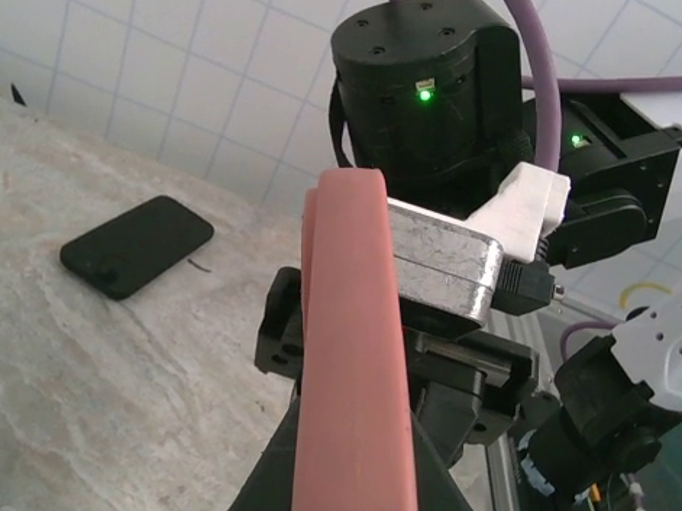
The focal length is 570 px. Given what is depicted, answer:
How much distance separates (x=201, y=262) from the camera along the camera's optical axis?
0.559 m

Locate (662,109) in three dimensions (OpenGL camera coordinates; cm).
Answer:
(15.5, 7.1, -26.9)

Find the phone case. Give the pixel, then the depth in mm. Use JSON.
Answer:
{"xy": [346, 358], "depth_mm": 66}

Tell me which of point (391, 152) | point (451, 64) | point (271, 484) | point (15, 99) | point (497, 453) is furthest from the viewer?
point (15, 99)

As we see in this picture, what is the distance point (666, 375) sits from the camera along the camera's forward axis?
41.6 cm

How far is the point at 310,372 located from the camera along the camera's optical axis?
67 mm

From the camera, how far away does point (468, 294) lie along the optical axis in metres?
0.142

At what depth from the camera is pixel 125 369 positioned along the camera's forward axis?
43.7 cm

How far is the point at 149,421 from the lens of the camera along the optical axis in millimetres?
414

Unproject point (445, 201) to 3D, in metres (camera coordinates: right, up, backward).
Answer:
(0.044, 0.023, -0.242)

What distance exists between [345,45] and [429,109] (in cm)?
4.1

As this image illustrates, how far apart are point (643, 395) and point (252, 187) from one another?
1.673 ft

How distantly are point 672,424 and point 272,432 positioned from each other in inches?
12.14

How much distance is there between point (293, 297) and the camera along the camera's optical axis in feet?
0.676

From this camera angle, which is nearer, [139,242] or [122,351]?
[122,351]

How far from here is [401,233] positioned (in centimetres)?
14.6

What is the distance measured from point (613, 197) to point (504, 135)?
58 mm

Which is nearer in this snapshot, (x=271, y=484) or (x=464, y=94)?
(x=271, y=484)
